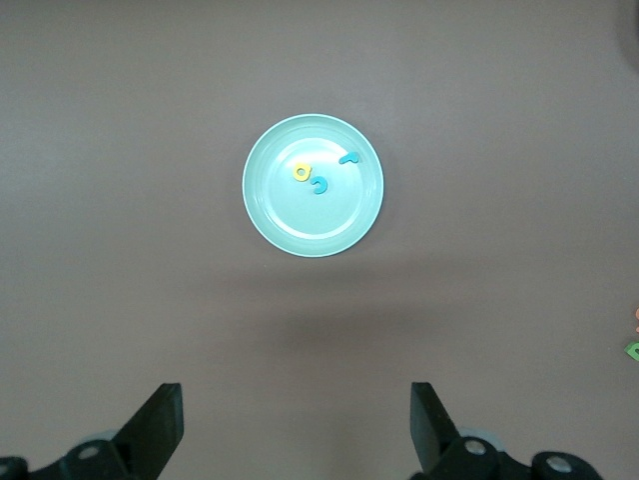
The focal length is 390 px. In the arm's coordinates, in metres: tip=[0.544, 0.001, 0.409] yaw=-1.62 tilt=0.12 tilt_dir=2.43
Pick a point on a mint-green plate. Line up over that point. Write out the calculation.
Mint-green plate: at (305, 222)
Where the gripper would land: (335, 236)
Offset right in the picture ≈ -0.045 m
Offset up in the picture ≈ 0.020 m
Picture right, in the arm's axes = (cos(yaw), sin(yaw)) = (cos(-1.62), sin(-1.62)) = (-0.049, -0.999)
Picture up, in the arm's axes = (-sin(yaw), cos(yaw)) = (0.999, -0.049)
Move = offset right × picture right + offset up × picture up = -0.045 × (-0.049, -0.999) + 0.020 × (0.999, -0.049) = (0.022, 0.044) m
New position = tip + move = (0.544, 0.001) + (0.022, 0.044) = (0.566, 0.045) m
Length of the move = √(0.022² + 0.044²) = 0.049 m
Already lined up (within 0.02 m)? 0.049 ≥ 0.02, so no
